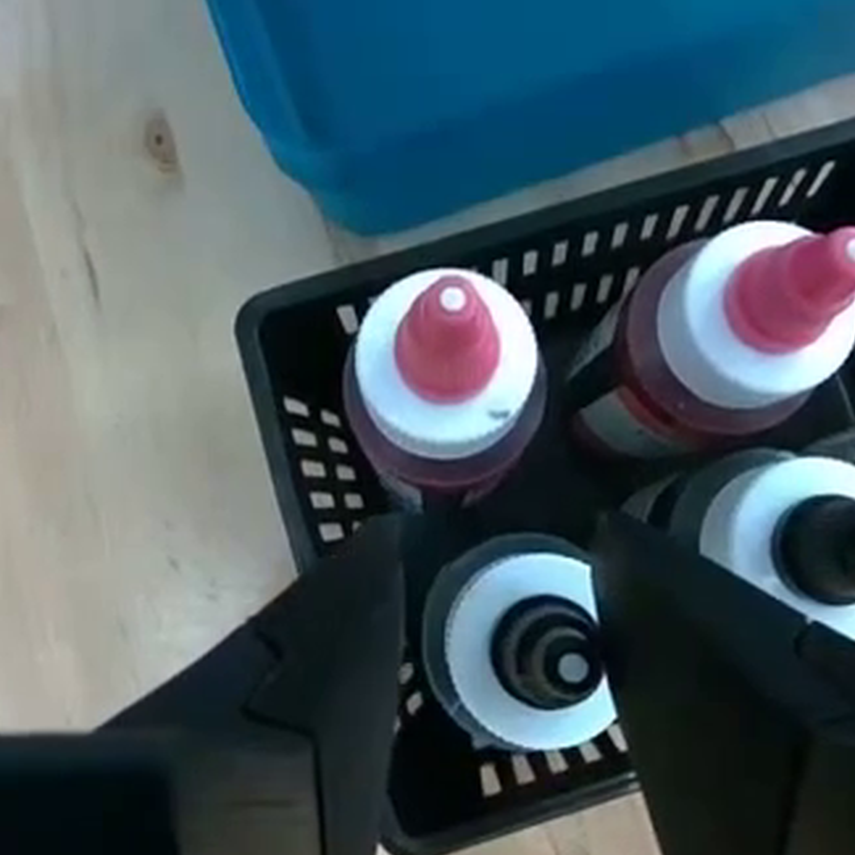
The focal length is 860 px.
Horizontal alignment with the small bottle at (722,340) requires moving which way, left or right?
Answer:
right
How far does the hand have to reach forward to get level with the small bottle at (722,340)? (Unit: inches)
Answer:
approx. 1 inch
